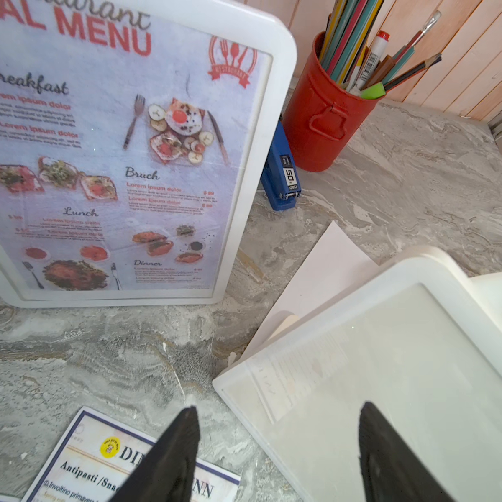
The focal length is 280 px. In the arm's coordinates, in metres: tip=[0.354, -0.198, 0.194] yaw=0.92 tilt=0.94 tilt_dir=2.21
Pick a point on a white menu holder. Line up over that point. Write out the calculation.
White menu holder: at (442, 346)
Where the gripper would land: (208, 401)
Gap right in the picture ~ 0.064 m
Gap up in the picture ~ 0.023 m
Picture right, in the arm's axes = (cos(yaw), sin(yaw)) = (cos(0.92), sin(0.92)) = (0.606, 0.796)
Picture up, in the arm's axes = (-sin(yaw), cos(yaw)) = (-0.796, 0.606)
Move = gap right * picture right + gap up * picture up = 0.064 * (0.606, 0.796) + 0.023 * (-0.796, 0.606) = (0.020, 0.065) m
Goal = tip + move = (0.354, -0.198) + (0.020, 0.065) = (0.374, -0.133) m
Distance to move = sqrt(0.020**2 + 0.065**2) = 0.068 m
Lined up before the move (within 0.02 m)? 0.068 >= 0.02, so no
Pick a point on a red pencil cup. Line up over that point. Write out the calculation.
Red pencil cup: at (325, 113)
Where the gripper would land: (208, 401)
Gap right in the picture ~ 0.087 m
Gap up in the picture ~ 0.259 m
Picture right, in the arm's axes = (cos(yaw), sin(yaw)) = (cos(0.92), sin(0.92)) = (0.606, 0.796)
Picture up, in the arm's axes = (-sin(yaw), cos(yaw)) = (-0.796, 0.606)
Move = gap right * picture right + gap up * picture up = 0.087 * (0.606, 0.796) + 0.259 * (-0.796, 0.606) = (-0.153, 0.226) m
Goal = tip + move = (0.354, -0.198) + (-0.153, 0.226) = (0.201, 0.028) m
Distance to move = sqrt((-0.153)**2 + 0.226**2) = 0.273 m
Lined up before the move (within 0.02 m)? 0.273 >= 0.02, so no
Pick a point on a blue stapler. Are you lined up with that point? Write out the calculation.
Blue stapler: at (278, 178)
Where the gripper would land: (208, 401)
Gap right in the picture ~ 0.053 m
Gap up in the picture ~ 0.211 m
Picture right, in the arm's axes = (cos(yaw), sin(yaw)) = (cos(0.92), sin(0.92)) = (0.606, 0.796)
Picture up, in the arm's axes = (-sin(yaw), cos(yaw)) = (-0.796, 0.606)
Move = gap right * picture right + gap up * picture up = 0.053 * (0.606, 0.796) + 0.211 * (-0.796, 0.606) = (-0.136, 0.170) m
Goal = tip + move = (0.354, -0.198) + (-0.136, 0.170) = (0.218, -0.028) m
Distance to move = sqrt((-0.136)**2 + 0.170**2) = 0.218 m
Lined up (within 0.02 m)? 0.218 >= 0.02, so no
